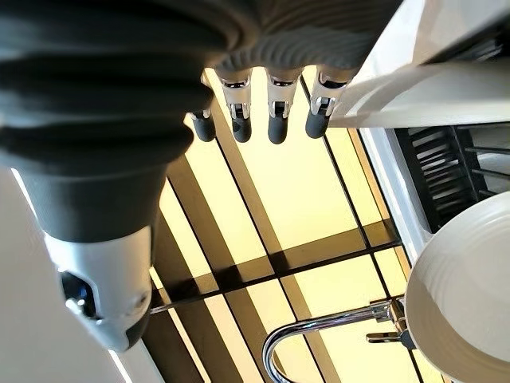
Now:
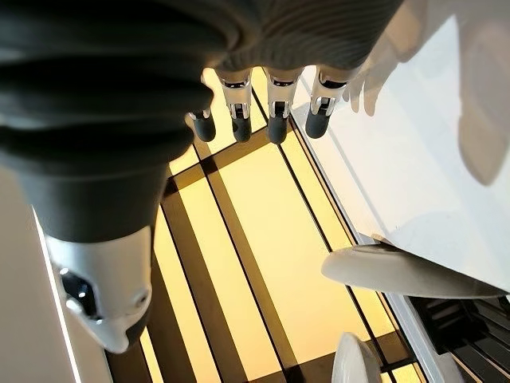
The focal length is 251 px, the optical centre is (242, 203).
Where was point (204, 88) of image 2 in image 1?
on the gripper
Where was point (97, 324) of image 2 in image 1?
on the gripper
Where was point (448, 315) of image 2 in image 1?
[449, 193]
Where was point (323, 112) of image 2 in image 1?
on the gripper
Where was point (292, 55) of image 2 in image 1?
on the gripper
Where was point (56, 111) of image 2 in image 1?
on the gripper
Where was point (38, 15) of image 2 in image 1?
on the gripper
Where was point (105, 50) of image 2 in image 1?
on the gripper
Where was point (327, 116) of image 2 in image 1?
on the gripper
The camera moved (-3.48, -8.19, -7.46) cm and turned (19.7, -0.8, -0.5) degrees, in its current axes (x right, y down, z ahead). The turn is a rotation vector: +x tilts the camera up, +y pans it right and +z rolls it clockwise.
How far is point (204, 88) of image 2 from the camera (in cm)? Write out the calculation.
Match in image 1: it moves with the camera, so can't triangulate
Depth by eye ≈ 6.0 cm
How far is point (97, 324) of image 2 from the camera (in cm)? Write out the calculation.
Match in image 1: it moves with the camera, so can't triangulate
Depth by eye ≈ 7.3 cm
